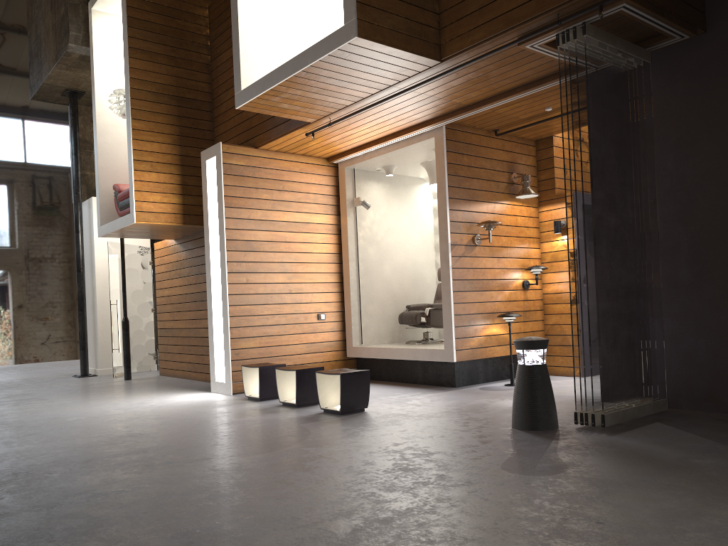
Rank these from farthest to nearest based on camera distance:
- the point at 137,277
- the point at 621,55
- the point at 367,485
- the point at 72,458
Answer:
1. the point at 137,277
2. the point at 621,55
3. the point at 72,458
4. the point at 367,485

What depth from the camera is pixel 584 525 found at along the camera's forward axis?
105 inches

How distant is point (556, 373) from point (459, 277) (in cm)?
201

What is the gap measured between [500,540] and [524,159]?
251 inches

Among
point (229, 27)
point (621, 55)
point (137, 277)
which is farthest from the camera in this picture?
point (137, 277)

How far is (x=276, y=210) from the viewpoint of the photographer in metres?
8.12

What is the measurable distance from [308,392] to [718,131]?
4324mm

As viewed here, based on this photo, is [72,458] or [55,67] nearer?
[72,458]

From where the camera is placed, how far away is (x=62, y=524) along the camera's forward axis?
3.01 metres

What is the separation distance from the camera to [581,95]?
4.69m

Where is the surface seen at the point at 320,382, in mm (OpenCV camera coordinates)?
(-415, 749, 6073)

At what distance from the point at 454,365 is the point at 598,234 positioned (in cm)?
310

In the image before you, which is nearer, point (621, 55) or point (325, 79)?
point (621, 55)

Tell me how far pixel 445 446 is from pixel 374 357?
3962 millimetres

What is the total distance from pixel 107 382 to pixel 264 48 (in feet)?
19.6

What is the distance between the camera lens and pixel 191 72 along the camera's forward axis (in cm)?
872

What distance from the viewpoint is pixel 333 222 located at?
8689mm

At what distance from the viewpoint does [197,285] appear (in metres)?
9.45

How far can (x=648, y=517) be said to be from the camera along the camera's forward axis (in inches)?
108

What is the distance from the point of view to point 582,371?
4.74 m

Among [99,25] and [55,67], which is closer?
[99,25]

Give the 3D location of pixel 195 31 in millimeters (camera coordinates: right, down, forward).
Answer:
(-2352, -3801, 8771)

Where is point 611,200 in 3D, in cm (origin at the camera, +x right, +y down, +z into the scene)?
(186, -79, 475)
